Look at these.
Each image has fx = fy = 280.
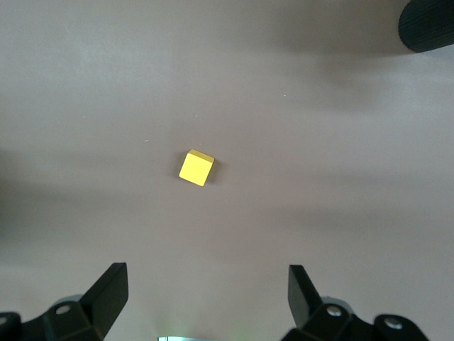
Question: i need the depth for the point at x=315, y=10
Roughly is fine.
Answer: ~49 cm.

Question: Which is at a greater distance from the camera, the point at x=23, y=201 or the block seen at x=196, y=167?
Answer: The point at x=23, y=201.

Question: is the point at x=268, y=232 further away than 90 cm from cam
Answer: Nope.

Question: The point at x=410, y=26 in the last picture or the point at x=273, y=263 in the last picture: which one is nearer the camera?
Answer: The point at x=410, y=26 in the last picture.

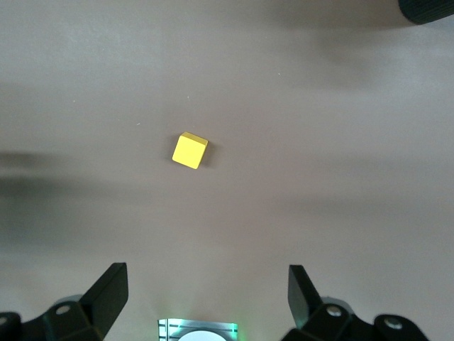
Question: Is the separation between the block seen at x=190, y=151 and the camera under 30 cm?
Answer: Nope.

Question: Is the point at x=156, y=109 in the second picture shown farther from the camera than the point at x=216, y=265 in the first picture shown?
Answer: Nope.

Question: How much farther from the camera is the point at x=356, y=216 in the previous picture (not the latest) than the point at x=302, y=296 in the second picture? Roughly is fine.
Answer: 46 cm.

